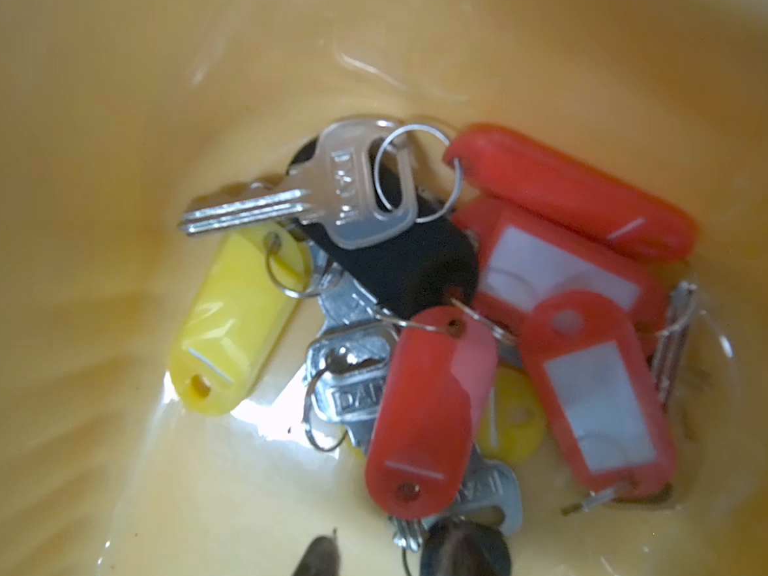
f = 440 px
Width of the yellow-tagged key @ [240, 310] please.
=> 21 millimeters
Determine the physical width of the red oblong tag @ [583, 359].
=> 22 millimeters
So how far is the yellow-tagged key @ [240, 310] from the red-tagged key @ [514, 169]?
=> 67 millimeters
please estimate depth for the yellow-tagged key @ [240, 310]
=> 101 millimeters
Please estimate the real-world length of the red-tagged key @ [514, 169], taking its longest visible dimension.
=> 55 millimeters
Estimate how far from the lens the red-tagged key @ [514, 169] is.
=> 91 millimeters
